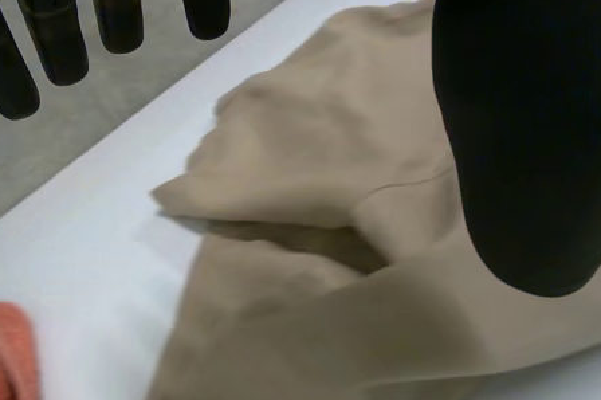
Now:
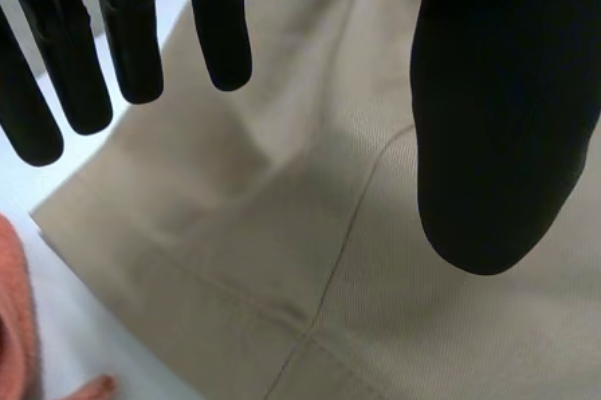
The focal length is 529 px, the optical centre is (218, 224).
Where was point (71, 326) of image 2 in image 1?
[61, 385]
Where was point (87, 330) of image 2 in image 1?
[71, 388]
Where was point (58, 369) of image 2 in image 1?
out of view
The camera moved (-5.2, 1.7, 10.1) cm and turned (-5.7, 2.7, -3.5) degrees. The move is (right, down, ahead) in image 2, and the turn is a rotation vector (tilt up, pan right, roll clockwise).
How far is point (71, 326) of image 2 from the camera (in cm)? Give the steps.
Same point in image 1: (61, 385)
Lens distortion: small
Corrected for the turn = (61, 385) rotated by (5.7, -2.7, 3.5) degrees = (30, 321)
Shift in x = 30 − 71 = -41 px
Pixels from centre = 30 − 218 = -188 px
Depth = (focal length × move right − pixels from centre × move ahead) / shift = (529 × (-5.2) − (-188) × 10.1) / (-41) = (-2750.8 − (-1898.8)) / (-41) = -852 / (-41) = 20.8 cm
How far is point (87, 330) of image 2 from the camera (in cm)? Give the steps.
Same point in image 1: (71, 388)
Lens distortion: small
Corrected for the turn = (71, 388) rotated by (5.7, -2.7, 3.5) degrees = (40, 324)
Shift in x = 40 − 87 = -47 px
Pixels from centre = 40 − 218 = -178 px
Depth = (focal length × move right − pixels from centre × move ahead) / shift = (529 × (-5.2) − (-178) × 10.1) / (-47) = (-2750.8 − (-1797.8)) / (-47) = -953 / (-47) = 20.3 cm
